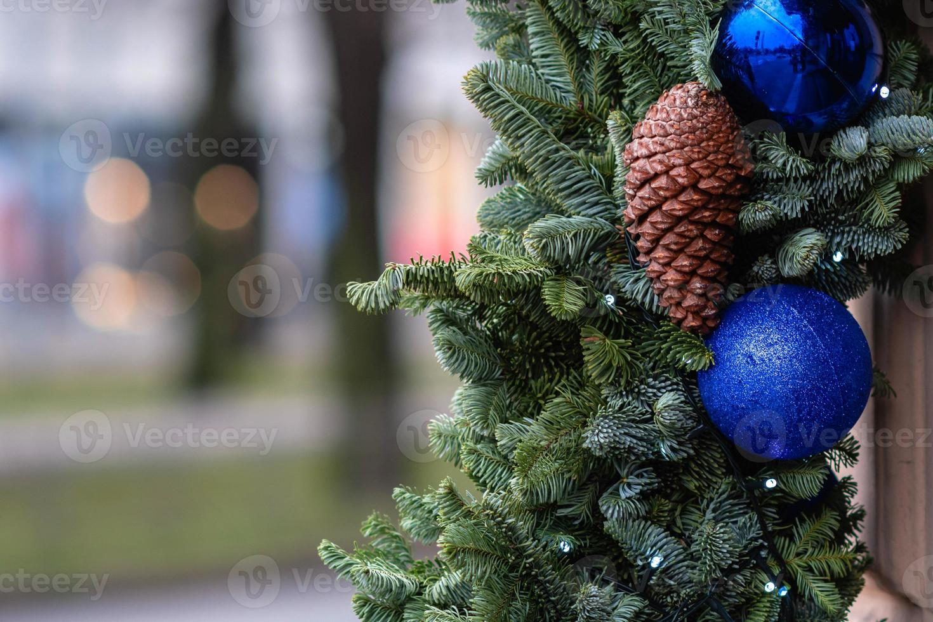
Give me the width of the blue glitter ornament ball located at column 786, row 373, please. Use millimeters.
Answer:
81 mm
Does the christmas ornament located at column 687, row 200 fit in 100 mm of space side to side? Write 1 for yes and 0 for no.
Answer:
1
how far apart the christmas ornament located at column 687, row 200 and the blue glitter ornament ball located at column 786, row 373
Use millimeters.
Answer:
89 mm
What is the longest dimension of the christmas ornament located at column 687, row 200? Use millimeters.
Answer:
112 mm
